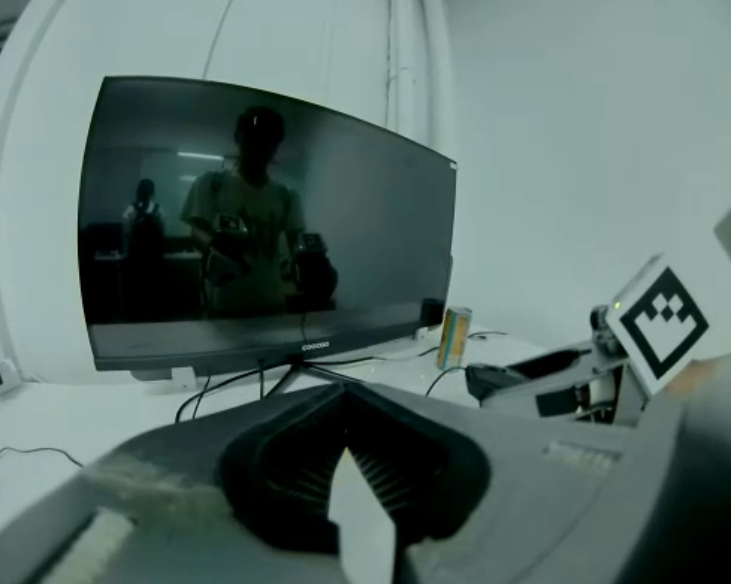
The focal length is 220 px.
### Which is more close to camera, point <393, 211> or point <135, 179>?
point <135, 179>

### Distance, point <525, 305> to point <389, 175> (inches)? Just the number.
25.6

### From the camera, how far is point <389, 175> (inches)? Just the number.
13.3

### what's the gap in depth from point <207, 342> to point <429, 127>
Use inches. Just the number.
16.6

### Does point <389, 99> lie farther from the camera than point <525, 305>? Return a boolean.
False

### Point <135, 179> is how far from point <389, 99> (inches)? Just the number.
26.8

